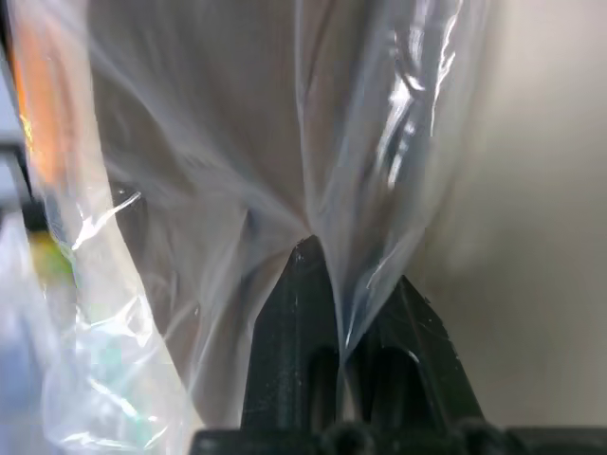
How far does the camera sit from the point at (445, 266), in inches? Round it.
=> 3 inches.
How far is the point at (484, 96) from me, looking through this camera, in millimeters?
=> 78 millimeters.
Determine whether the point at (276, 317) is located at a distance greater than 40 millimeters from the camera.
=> Yes.
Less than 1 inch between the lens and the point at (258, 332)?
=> No.
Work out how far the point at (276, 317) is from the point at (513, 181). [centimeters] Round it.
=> 6 centimeters.
